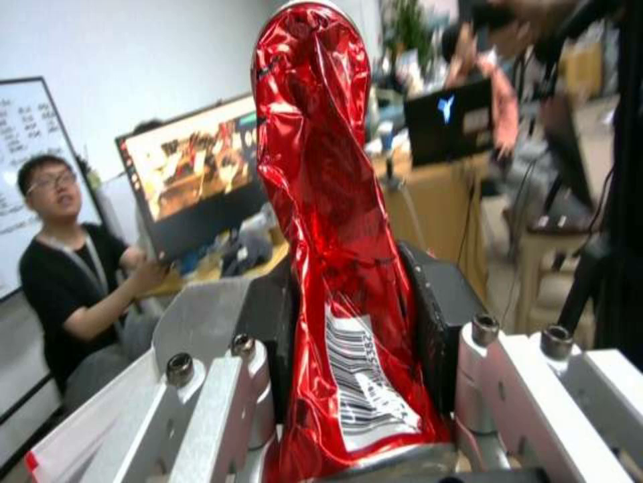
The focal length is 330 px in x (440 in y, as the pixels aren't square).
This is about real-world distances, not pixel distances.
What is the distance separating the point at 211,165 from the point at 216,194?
7.1cm

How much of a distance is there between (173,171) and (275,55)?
1011 millimetres

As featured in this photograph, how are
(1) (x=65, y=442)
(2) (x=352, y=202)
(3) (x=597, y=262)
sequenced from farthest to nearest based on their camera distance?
(3) (x=597, y=262) → (1) (x=65, y=442) → (2) (x=352, y=202)

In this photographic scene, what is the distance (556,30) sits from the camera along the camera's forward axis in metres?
0.575

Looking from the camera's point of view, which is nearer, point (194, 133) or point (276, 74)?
point (276, 74)

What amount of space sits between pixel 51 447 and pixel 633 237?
28.79 inches

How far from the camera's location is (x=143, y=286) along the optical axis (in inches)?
45.24

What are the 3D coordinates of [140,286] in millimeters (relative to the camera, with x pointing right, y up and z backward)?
(-637, -118, -1151)

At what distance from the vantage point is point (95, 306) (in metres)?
1.206

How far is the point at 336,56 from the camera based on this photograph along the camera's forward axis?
0.116m

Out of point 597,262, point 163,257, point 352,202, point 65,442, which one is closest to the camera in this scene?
point 352,202

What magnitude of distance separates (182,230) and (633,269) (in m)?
1.075

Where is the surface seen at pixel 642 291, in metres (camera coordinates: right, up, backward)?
(0.493, -0.057, -0.494)

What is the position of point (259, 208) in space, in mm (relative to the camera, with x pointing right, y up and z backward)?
(-213, 88, -1145)

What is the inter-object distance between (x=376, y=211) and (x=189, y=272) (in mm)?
1112

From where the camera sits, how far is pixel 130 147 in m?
0.962

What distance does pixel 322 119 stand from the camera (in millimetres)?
110

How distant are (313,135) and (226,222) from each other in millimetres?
1039

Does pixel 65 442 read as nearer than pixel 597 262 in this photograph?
Yes

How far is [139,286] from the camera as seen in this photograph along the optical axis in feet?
3.780

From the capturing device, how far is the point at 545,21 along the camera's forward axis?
56.8 cm

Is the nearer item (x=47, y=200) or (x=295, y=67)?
(x=295, y=67)

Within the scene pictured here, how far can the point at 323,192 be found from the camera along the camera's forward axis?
0.359 ft
